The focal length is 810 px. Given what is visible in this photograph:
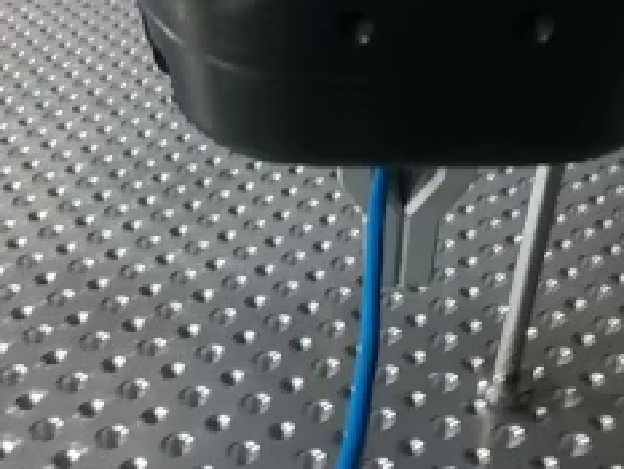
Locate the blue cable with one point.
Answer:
(360,389)

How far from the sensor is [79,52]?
49.3 centimetres

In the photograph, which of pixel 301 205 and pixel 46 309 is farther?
pixel 301 205

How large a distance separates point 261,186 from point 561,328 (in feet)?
0.487

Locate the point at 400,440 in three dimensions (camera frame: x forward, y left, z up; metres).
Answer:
(0.250, -0.027, -0.063)

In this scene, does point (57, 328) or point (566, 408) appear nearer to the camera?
point (566, 408)

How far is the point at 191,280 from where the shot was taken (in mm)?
313

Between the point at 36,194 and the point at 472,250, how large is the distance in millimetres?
190

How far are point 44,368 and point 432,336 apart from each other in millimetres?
133

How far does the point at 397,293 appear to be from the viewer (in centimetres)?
30.9

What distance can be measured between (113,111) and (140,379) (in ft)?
0.663

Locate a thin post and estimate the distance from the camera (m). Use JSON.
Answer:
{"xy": [523, 282], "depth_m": 0.241}

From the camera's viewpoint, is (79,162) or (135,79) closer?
(79,162)

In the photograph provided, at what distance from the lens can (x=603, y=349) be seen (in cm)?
28.7

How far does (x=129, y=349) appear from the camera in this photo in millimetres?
281

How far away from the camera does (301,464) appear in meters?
0.242

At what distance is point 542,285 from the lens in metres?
0.317

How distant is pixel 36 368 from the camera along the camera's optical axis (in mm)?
272

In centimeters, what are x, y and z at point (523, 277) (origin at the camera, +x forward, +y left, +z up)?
(24.0, -6.3, -1.3)
